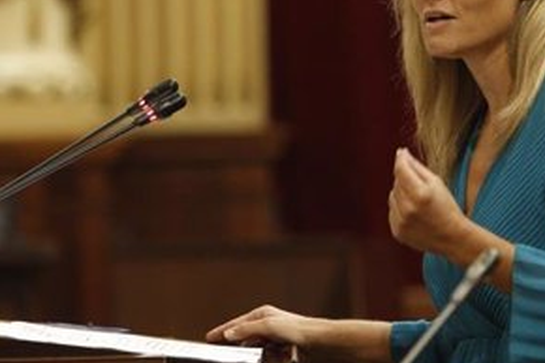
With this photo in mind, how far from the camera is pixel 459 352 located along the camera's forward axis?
6.13 meters

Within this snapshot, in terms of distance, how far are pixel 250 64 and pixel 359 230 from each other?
1.27 metres

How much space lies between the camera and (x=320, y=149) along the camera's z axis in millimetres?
17015

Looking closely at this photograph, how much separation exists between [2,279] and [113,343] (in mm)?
8046

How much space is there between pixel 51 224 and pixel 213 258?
230 cm

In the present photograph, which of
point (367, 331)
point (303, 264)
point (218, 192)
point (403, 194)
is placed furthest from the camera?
point (218, 192)

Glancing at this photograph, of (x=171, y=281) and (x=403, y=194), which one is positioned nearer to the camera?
(x=403, y=194)

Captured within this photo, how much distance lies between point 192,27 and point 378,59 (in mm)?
1056

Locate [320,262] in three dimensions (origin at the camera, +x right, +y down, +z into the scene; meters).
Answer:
(0.13, 0.22, 13.19)

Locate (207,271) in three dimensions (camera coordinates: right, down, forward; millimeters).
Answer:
(-180, 251, 13175)

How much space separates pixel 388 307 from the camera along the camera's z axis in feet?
51.9

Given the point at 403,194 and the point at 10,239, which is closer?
the point at 403,194

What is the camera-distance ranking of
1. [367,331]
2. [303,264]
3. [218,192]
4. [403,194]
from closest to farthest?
[403,194] → [367,331] → [303,264] → [218,192]

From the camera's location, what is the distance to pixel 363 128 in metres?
16.9

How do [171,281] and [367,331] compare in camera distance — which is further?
[171,281]

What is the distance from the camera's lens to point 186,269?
43.3 ft

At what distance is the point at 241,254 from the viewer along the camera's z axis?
13.2 metres

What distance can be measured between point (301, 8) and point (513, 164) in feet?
36.0

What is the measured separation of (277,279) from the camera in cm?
1315

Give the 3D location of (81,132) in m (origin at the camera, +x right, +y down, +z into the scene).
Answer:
(-0.60, -0.15, 14.96)

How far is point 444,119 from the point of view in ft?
20.9

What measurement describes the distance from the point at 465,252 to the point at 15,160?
9.45m

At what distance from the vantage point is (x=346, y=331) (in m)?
6.39
